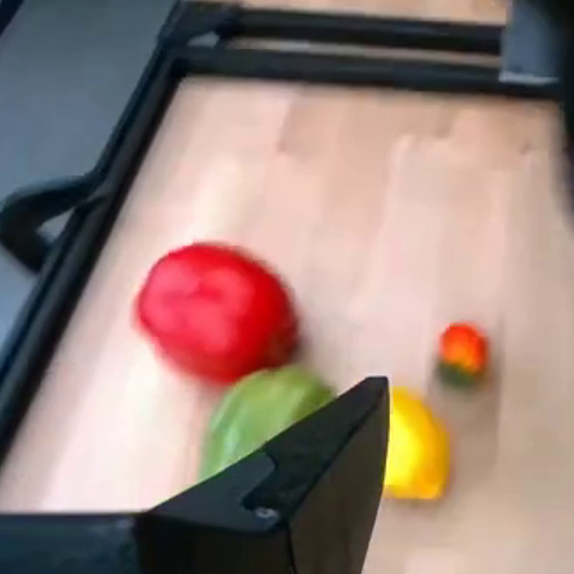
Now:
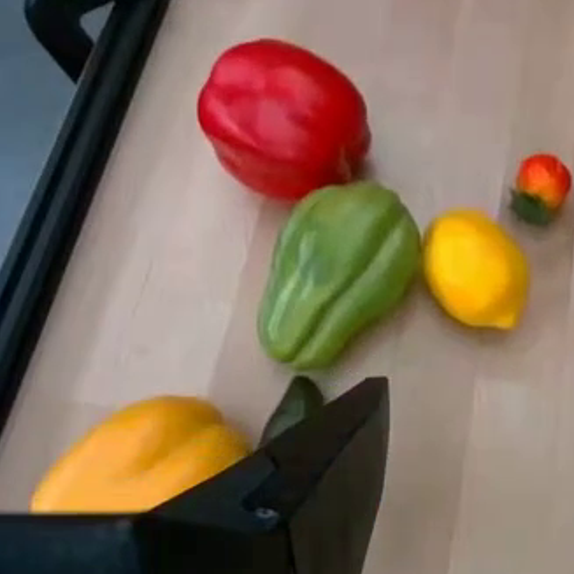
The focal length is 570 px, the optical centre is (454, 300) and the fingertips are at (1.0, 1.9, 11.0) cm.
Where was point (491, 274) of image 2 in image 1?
[412, 449]
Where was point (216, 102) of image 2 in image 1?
[154, 303]
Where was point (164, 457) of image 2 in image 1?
out of view
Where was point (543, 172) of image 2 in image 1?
[461, 342]
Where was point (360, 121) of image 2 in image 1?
[289, 309]
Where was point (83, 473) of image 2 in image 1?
out of view
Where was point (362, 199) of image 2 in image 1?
[286, 384]
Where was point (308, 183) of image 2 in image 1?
[240, 368]
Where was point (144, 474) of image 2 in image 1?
out of view
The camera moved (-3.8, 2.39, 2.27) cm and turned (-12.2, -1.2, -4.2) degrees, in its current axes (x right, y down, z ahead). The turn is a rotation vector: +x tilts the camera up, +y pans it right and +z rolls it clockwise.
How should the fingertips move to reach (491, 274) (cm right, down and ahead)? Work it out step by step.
In image 1: (412, 449)
Lens distortion: small
Without the rotation = (412, 449) rotated by (12.2, 1.2, 4.2) degrees = (419, 321)
Shift in x = 419 - 491 = -72 px
Pixels from centre = 419 - 454 = -35 px
Depth = (focal length · move right - pixels from centre · move ahead) / shift = (570 · (-3.8) - (-35) · 2.27) / (-72) = (-2166 - (-79.45)) / (-72) = -2086.55 / (-72) = 29.0 cm
Right of the camera = (x - centre x) · depth / focal length = (491 - 454) · 29.0 / 570 = 1.9 cm
Down from the camera = (y - centre y) · depth / focal length = (274 - 300) · 29.0 / 570 = -1.3 cm
Offset = (right, down, depth) - fingertips = (1.9, -1.3, 29.0) - (1.0, 1.9, 11.0) = (0.9, -3.2, 18.0) cm
Would the fingertips close on that exact spot? no
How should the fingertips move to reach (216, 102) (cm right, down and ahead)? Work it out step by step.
In image 1: (154, 303)
Lens distortion: small
Without the rotation = (154, 303) rotated by (12.2, 1.2, 4.2) degrees = (167, 158)
Shift in y = 158 - 102 = 56 px
Pixels from centre = 158 - 300 = -142 px
Depth = (focal length · move down - pixels from centre · move ahead) / shift = (570 · 2.39 - (-142) · 2.27) / 56 = (1362.3 - (-322.34)) / 56 = 1684.64 / 56 = 30.1 cm
Right of the camera = (x - centre x) · depth / focal length = (216 - 454) · 30.1 / 570 = -12.6 cm
Down from the camera = (y - centre y) · depth / focal length = (102 - 300) · 30.1 / 570 = -10.5 cm
Offset = (right, down, depth) - fingertips = (-12.6, -10.5, 30.1) - (1.0, 1.9, 11.0) = (-13.6, -12.4, 19.1) cm
Would the fingertips close on that exact spot? no
